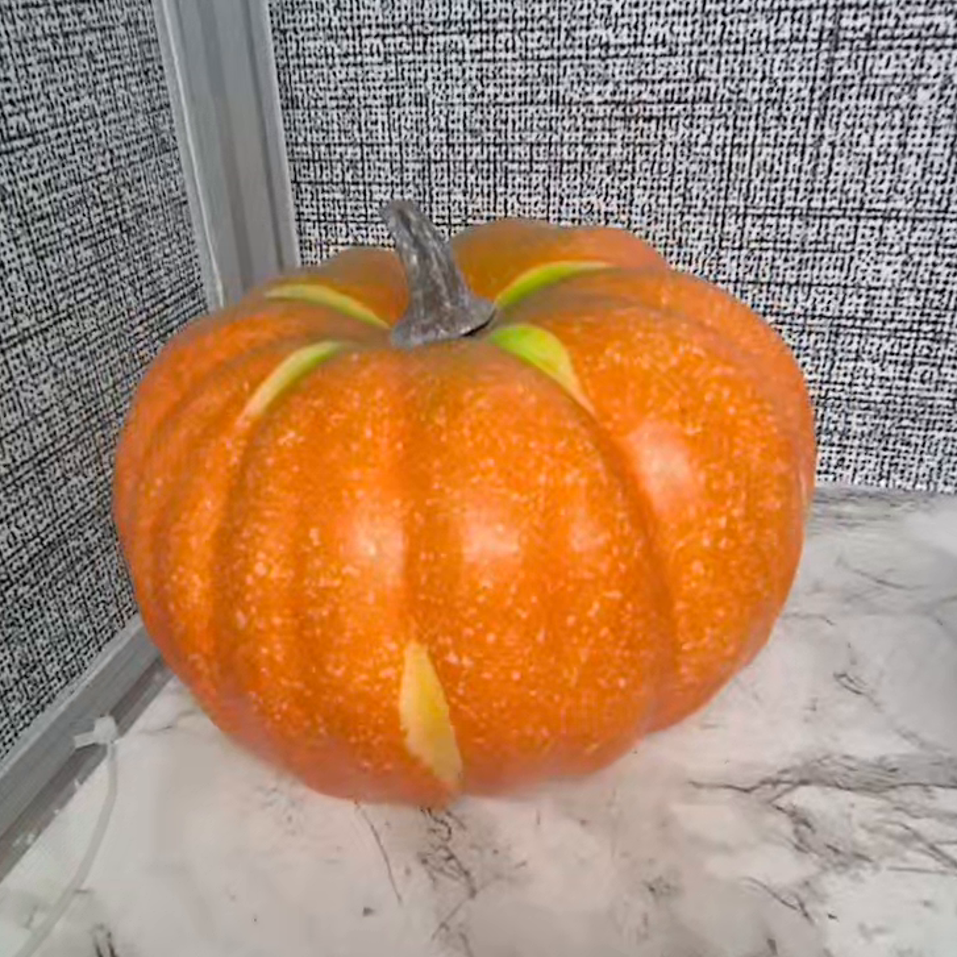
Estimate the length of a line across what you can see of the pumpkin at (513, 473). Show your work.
Actual span ≈ 19.0 cm
Edges: (178, 675), (764, 323)
Span in pixels = √((764 - 178)² + (675 - 323)²) = 684 px
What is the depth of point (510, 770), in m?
0.226
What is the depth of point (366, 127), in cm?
46.0
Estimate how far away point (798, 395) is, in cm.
25.7
